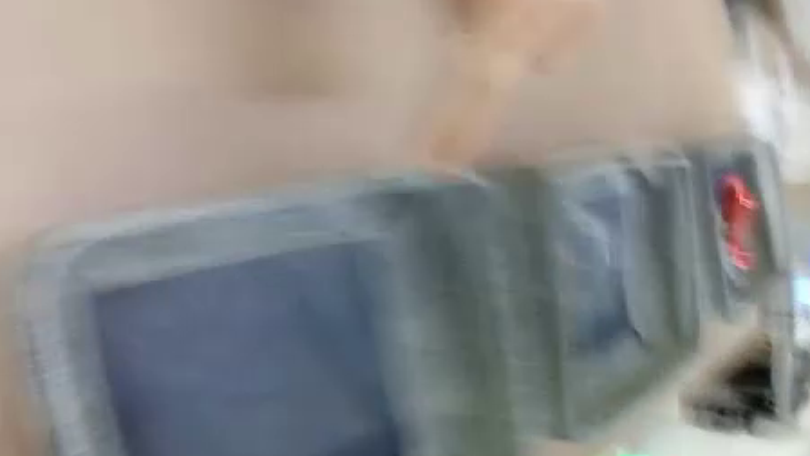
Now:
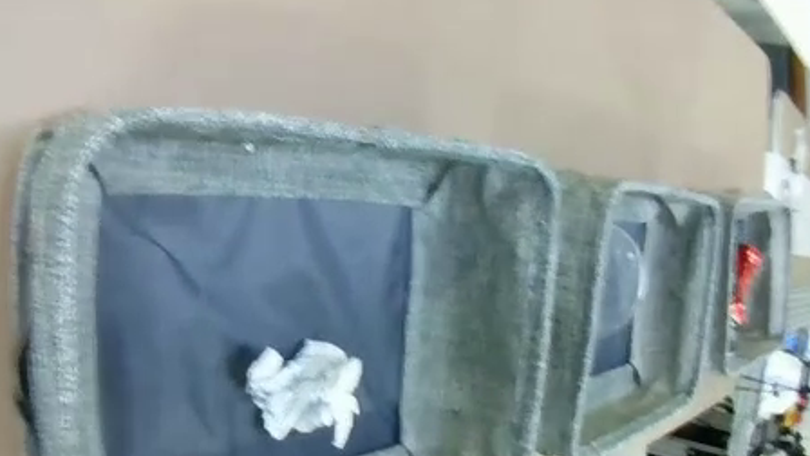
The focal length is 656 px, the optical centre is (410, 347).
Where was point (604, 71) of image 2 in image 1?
[547, 60]
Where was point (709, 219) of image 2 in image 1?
[681, 179]
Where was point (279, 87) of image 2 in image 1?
[230, 162]
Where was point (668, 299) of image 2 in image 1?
[657, 261]
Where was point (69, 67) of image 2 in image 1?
[40, 192]
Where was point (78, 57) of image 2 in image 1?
[46, 181]
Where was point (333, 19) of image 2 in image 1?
[266, 86]
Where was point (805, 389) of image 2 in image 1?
out of view
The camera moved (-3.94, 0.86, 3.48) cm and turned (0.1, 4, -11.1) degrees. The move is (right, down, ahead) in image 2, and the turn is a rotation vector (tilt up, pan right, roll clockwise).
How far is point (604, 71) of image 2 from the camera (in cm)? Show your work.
Same point in image 1: (547, 60)
Lens distortion: too large to triangulate
Depth by eye ≈ 55.8 cm
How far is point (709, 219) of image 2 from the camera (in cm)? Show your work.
Same point in image 1: (681, 179)
Lens distortion: too large to triangulate
Depth by eye ≈ 63.0 cm
